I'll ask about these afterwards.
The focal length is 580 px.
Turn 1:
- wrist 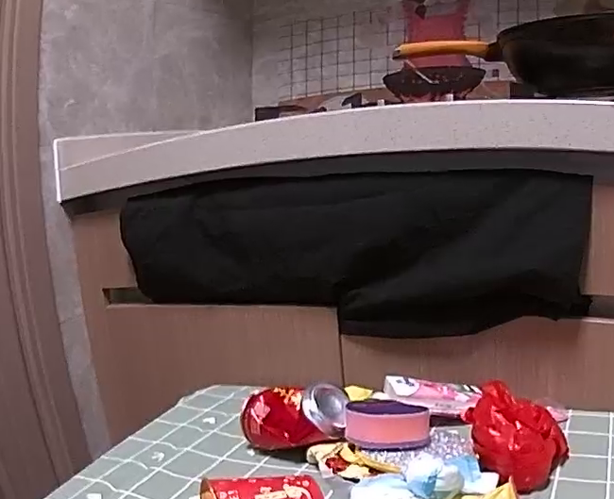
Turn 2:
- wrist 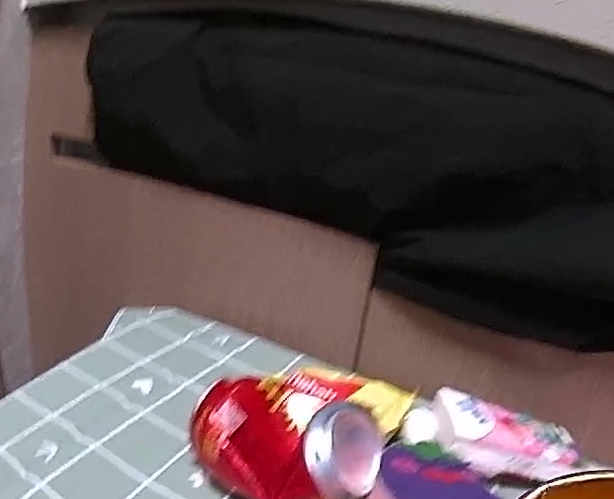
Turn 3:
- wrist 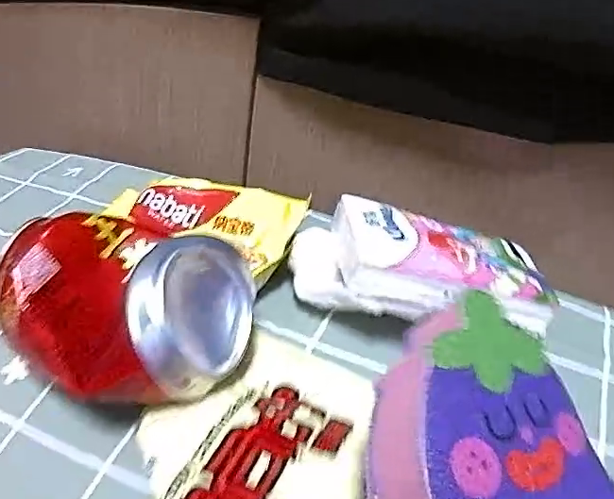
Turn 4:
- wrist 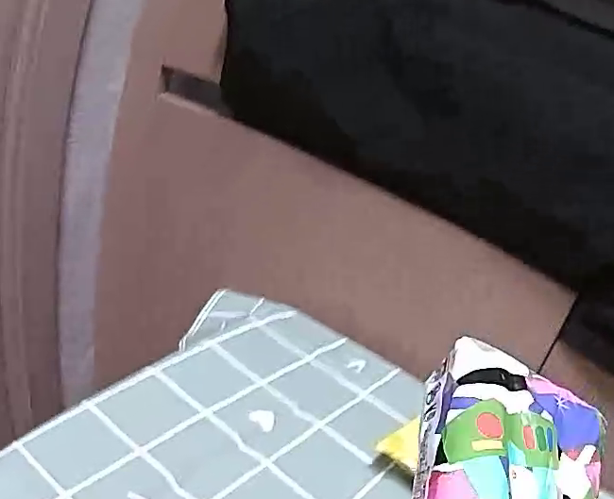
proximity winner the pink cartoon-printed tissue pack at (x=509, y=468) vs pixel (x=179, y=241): The pink cartoon-printed tissue pack at (x=509, y=468).
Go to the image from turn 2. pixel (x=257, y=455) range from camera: 29.8 centimeters.
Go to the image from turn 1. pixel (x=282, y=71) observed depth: 136.9 centimeters.
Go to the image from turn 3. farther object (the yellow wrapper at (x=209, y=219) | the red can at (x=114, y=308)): The yellow wrapper.
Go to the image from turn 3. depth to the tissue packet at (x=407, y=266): 24.4 centimeters.
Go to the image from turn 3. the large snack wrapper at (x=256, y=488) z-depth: 17.2 centimeters.
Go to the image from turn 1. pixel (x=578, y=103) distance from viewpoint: 53.5 centimeters.
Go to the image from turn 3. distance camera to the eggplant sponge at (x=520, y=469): 13.1 centimeters.
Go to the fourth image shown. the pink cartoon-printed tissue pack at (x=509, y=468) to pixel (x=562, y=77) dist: 26.9 centimeters.
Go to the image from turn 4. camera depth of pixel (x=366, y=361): 40.6 centimeters.
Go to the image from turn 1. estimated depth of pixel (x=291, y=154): 70.4 centimeters.
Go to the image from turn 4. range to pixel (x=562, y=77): 31.0 centimeters.
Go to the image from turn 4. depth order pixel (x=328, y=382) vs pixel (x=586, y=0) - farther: Pixel (x=328, y=382).
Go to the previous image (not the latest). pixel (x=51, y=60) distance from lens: 40.1 centimeters.
